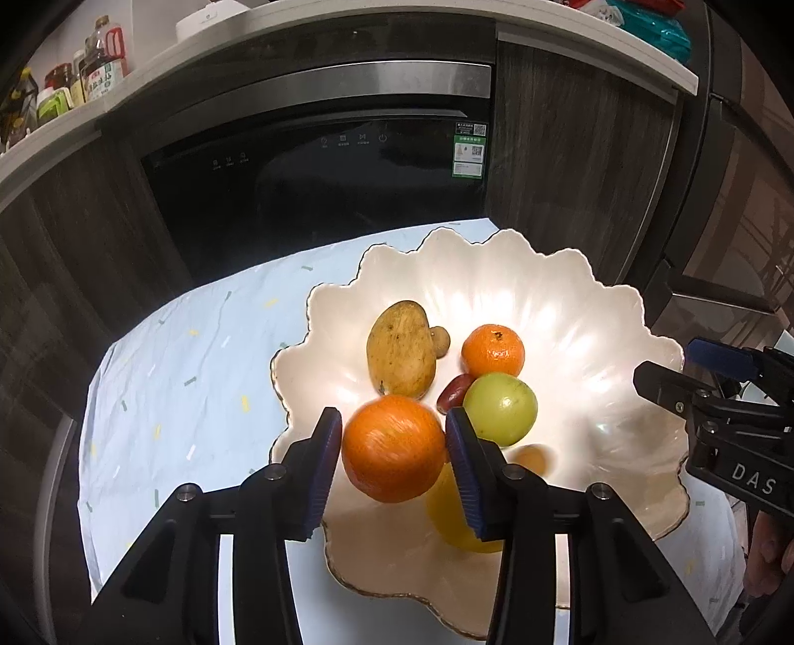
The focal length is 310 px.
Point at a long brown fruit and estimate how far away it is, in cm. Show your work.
Pixel: (401, 350)
Opposite edges: (366, 349), (434, 349)
Size in pixels = 434 − 366 = 68 px
Physical size ≈ 4.8 cm
Depth = focal length × physical size / size in pixels = 310 × 4.8 / 68 = 21.9 cm
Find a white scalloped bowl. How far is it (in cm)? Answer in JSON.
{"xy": [586, 308], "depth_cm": 22.4}
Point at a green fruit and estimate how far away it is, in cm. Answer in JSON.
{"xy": [501, 410], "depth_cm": 16.5}
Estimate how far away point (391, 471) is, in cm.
10.2
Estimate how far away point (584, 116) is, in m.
0.28
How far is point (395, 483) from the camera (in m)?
0.10
